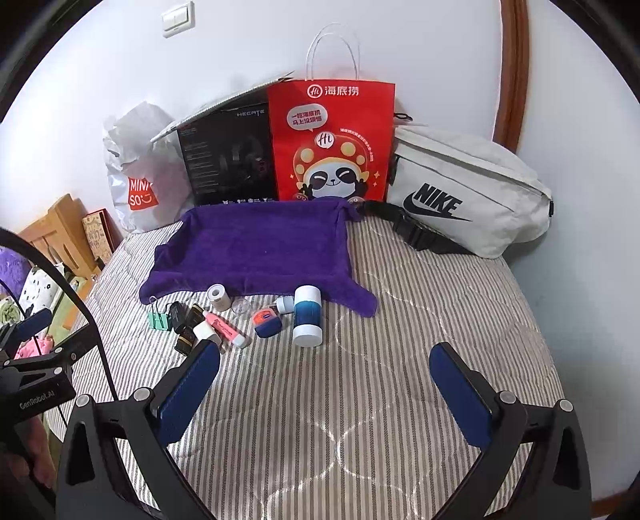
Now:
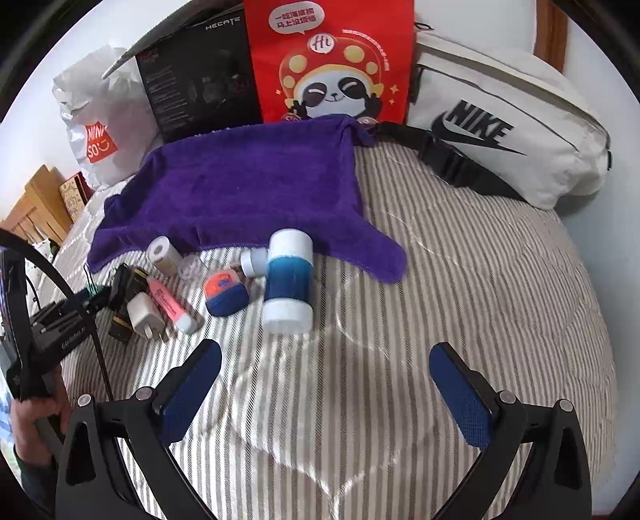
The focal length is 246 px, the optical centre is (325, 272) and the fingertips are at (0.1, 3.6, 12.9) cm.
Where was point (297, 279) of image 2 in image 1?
[313, 314]
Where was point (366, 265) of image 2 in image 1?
[353, 306]
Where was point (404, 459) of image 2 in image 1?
[378, 417]
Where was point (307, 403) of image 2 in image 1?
[319, 386]
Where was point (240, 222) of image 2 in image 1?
[276, 279]
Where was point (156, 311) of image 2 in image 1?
[215, 333]
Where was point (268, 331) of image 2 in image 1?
[295, 344]
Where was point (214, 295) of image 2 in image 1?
[260, 323]
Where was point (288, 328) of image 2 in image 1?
[308, 342]
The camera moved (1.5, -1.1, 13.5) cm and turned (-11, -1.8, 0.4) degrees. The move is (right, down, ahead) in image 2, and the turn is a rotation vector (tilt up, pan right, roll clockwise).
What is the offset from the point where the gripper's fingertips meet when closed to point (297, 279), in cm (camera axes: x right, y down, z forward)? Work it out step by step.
Same point in image 1: (313, 314)
Lens distortion: small
With the camera's turn undone = (313, 314) rotated by (11, 1.8, -0.4) degrees = (321, 266)
Parallax in x = 321 − 297 = 24 px
Pixels from centre = 321 − 325 = -4 px
Depth = (focal length × move right − pixels from centre × move ahead) / parallax = (246 × 1.5 − (-4) × 13.5) / 24 = (369 − (-54)) / 24 = 423 / 24 = 17.6 cm
Right of the camera = (x − centre x) × depth / focal length = (297 − 325) × 17.6 / 246 = -2.0 cm
Down from the camera = (y − centre y) × depth / focal length = (279 − 272) × 17.6 / 246 = 0.5 cm
From the fingertips = (right, down, depth) − fingertips = (-2.0, 0.5, 17.6) − (0.1, 3.6, 12.9) = (-2.1, -3.1, 4.7) cm
Between the fingers? no
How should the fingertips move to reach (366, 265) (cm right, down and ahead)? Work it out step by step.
Same point in image 1: (353, 306)
Lens distortion: small
With the camera's turn undone = (353, 306) rotated by (11, 1.8, -0.4) degrees = (361, 258)
Parallax in y = 258 − 265 = -7 px, too small to triangulate
Depth by eye ≈ 20.0 cm
Right of the camera = (x − centre x) × depth / focal length = (366 − 325) × 20.0 / 246 = 3.3 cm
Down from the camera = (y − centre y) × depth / focal length = (265 − 272) × 20.0 / 246 = -0.6 cm
From the fingertips = (right, down, depth) − fingertips = (3.3, -0.6, 20.0) − (0.1, 3.6, 12.9) = (3.2, -4.2, 7.1) cm
Between the fingers? no
